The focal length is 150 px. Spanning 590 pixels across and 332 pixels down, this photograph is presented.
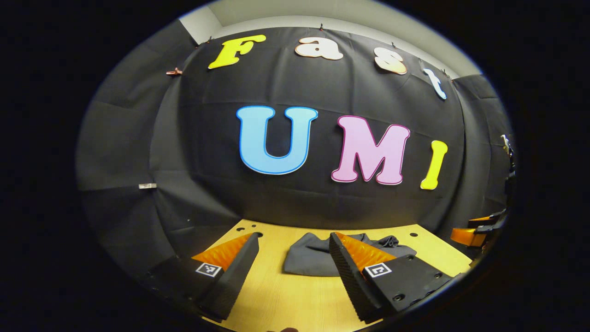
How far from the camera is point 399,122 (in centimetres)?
51.1

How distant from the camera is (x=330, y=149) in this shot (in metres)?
0.582

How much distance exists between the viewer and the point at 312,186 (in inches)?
24.87

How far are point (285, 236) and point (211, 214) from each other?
42.8 centimetres

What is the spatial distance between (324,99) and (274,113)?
0.220 meters

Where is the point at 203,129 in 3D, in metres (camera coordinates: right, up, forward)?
(-0.453, 0.228, 0.603)

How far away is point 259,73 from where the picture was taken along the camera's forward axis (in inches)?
20.75

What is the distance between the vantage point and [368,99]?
0.516 m

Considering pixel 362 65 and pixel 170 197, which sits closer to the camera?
pixel 362 65

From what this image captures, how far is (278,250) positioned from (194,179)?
1.898 ft

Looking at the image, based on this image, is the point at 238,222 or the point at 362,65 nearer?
the point at 362,65

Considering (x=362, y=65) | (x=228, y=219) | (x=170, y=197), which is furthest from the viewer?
(x=228, y=219)

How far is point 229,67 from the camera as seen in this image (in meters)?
0.520

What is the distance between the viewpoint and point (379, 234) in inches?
25.01

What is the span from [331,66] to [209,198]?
3.175 ft

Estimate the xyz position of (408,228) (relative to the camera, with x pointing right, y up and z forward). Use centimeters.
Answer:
(69.8, -40.5, 64.4)

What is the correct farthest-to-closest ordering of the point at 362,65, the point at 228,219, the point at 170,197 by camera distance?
1. the point at 228,219
2. the point at 170,197
3. the point at 362,65

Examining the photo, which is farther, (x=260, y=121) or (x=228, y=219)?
(x=228, y=219)

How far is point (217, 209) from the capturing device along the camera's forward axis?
27.98 inches

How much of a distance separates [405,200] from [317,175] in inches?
20.05

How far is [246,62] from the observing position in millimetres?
512

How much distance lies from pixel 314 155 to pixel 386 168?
1.077 feet

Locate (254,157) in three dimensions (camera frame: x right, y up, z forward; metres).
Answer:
(-0.170, 0.060, 0.605)
